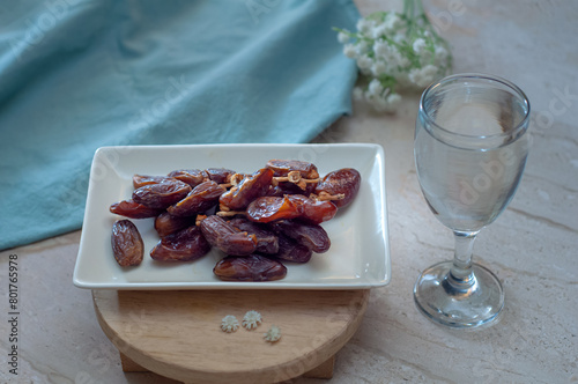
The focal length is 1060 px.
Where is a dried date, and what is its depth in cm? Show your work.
Position in the image: (250, 268)
Edge pixels: (213, 268), (286, 270)
Size in pixels = sqrt((286 - 213)^2 + (270 - 268)^2) = 73 px
Real size: about 3.9 cm
Depth = focal length * real size / size in pixels = 1060 * 3.9 / 73 = 56.6 cm
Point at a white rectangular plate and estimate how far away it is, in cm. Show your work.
Position in the image: (318, 273)
Edge pixels: (84, 218), (385, 220)
Size in pixels = sqrt((385 - 84)^2 + (220 - 218)^2) = 301 px
Real size: about 16.9 cm
Depth = focal length * real size / size in pixels = 1060 * 16.9 / 301 = 59.5 cm
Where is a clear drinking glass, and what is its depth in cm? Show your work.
Position in the image: (467, 185)
Edge pixels: (456, 326), (476, 74)
Size in pixels = sqrt((476 - 456)^2 + (326 - 74)^2) = 253 px
Real size: about 13.3 cm
Depth = focal length * real size / size in pixels = 1060 * 13.3 / 253 = 55.7 cm
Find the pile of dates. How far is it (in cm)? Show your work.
Position in the image: (235, 218)
Edge pixels: (112, 227), (350, 201)
Size in pixels = sqrt((350 - 112)^2 + (227 - 201)^2) = 239 px
Real size: about 13.1 cm
Depth = focal length * real size / size in pixels = 1060 * 13.1 / 239 = 58.1 cm
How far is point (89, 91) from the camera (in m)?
0.76
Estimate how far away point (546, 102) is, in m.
0.75
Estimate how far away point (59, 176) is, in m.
0.70
